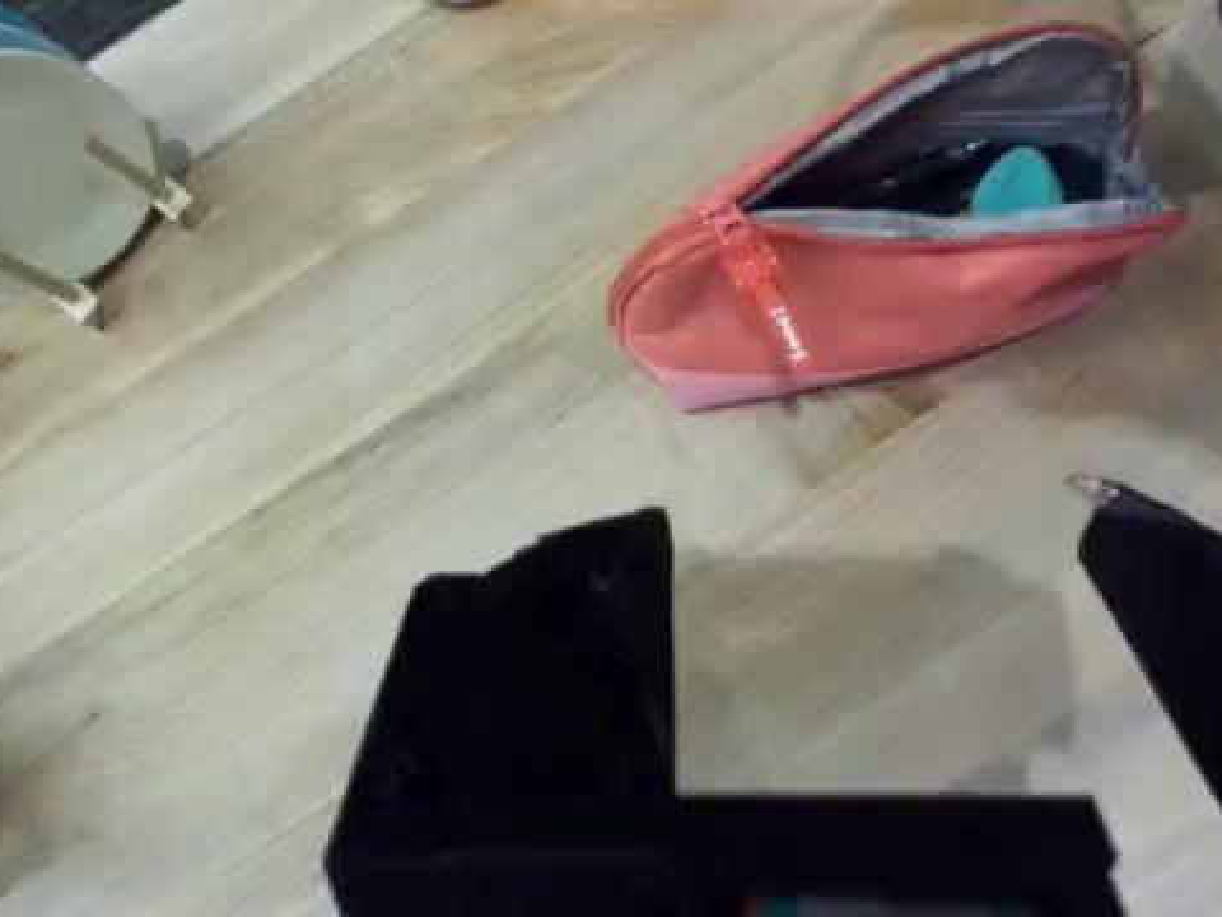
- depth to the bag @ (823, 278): 36 cm
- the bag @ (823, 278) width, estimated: 10 cm
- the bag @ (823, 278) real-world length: 23 cm
